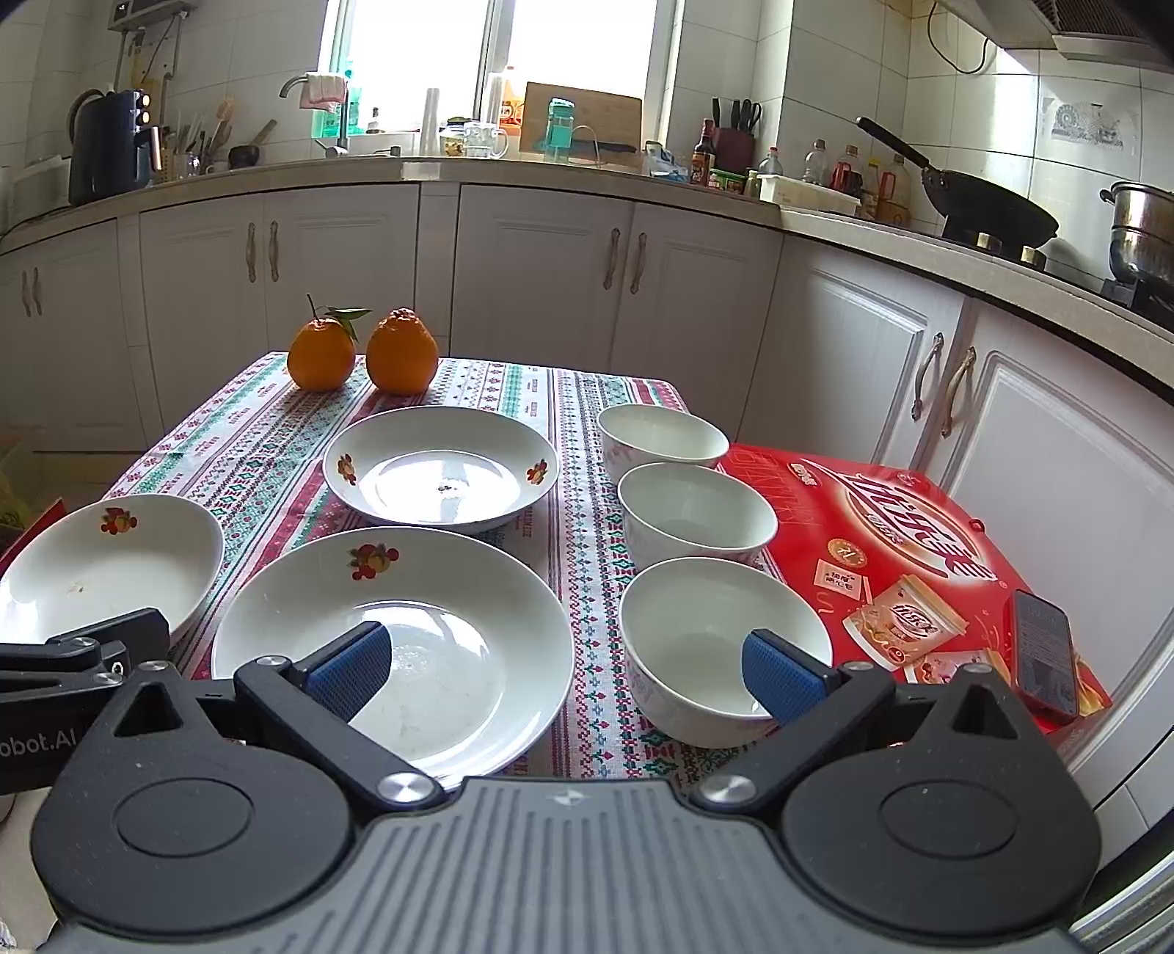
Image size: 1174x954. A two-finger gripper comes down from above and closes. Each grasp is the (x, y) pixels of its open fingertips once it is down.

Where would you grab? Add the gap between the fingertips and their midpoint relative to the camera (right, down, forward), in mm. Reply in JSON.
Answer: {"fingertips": [[666, 783], [679, 689]], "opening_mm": 56, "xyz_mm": [48, 106, 234]}

